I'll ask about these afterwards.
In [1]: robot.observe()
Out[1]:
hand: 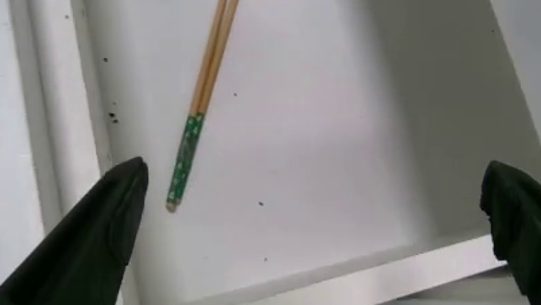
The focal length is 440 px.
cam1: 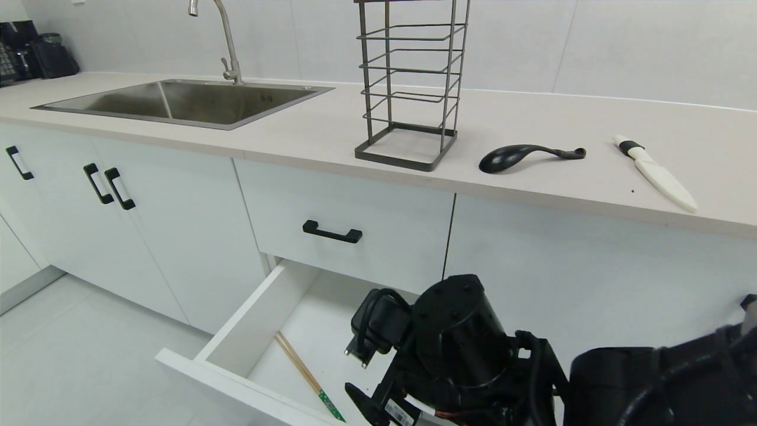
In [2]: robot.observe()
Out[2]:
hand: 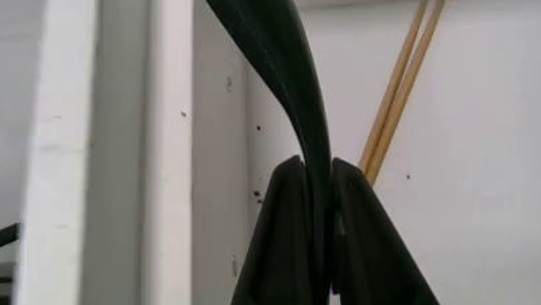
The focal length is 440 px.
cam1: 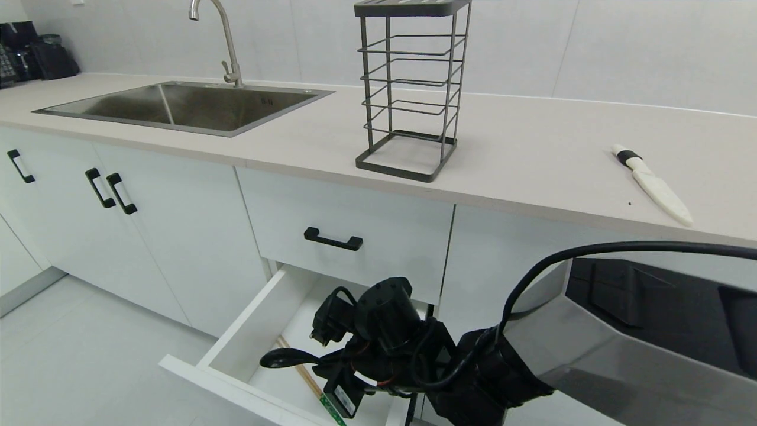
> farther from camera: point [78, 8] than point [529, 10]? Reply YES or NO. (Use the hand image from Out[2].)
NO
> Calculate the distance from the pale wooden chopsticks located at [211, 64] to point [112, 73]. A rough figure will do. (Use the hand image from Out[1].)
8 cm
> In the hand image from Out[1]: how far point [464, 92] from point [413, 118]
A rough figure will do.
6 cm
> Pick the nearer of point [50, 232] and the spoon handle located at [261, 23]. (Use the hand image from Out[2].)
The spoon handle located at [261, 23]
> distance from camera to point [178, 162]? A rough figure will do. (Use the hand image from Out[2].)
16 cm
